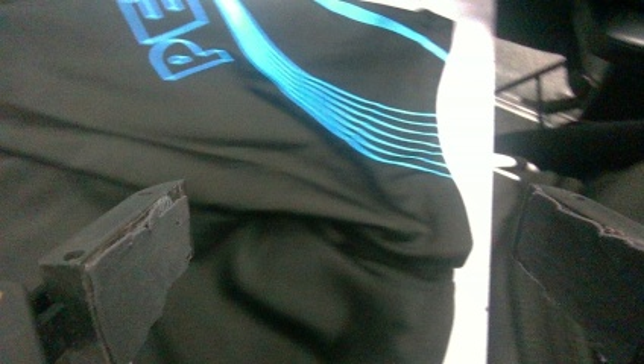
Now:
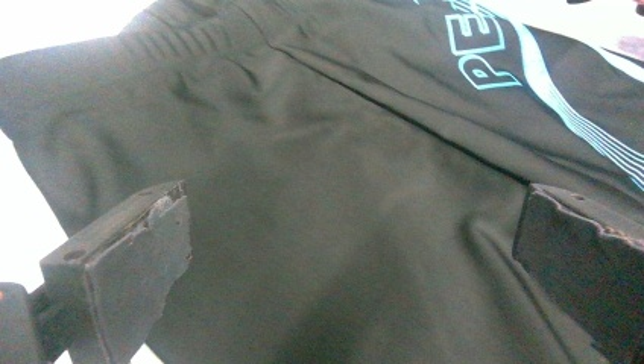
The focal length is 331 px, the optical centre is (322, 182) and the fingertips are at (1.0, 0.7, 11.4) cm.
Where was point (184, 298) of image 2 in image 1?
out of view
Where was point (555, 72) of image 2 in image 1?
[272, 32]
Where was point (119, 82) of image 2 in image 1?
out of view
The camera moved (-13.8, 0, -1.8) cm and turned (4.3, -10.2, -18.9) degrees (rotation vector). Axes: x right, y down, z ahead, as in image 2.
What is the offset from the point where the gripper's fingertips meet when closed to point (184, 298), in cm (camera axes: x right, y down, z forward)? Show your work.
Same point in image 1: out of view, so can't triangulate
Estimated depth ≈ 12.9 cm
Right of the camera = (x − centre x) × depth / focal length = (184 − 322) × 12.9 / 331 = -5.4 cm
Down from the camera = (y − centre y) × depth / focal length = (298 − 182) × 12.9 / 331 = 4.5 cm
From the fingertips = (right, down, depth) − fingertips = (-5.4, 4.5, 12.9) − (1.0, 0.7, 11.4) = (-6.4, 3.8, 1.5) cm
Is that point where the fingertips would close? no
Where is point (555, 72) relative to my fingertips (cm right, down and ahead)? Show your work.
Same point in image 1: (272, 32)
Lens distortion: small
Without the rotation = (272, 32) rotated by (-4.3, 10.2, 18.9) degrees = (377, 62)
Parallax in x = 377 − 555 = -178 px
Pixels from centre = 377 − 322 = 55 px
Depth = (focal length × move right − pixels from centre × move ahead) / parallax = (331 × (-13.8) − 55 × (-1.8)) / (-178) = (-4567.8 − (-99)) / (-178) = -4468.8 / (-178) = 25.1 cm
Right of the camera ≈ 17.9 cm
Down from the camera ≈ -8.5 cm
From the fingertips = (right, down, depth) − fingertips = (17.9, -8.5, 25.1) − (1.0, 0.7, 11.4) = (16.9, -9.2, 13.7) cm
Is that point where the fingertips would close? no
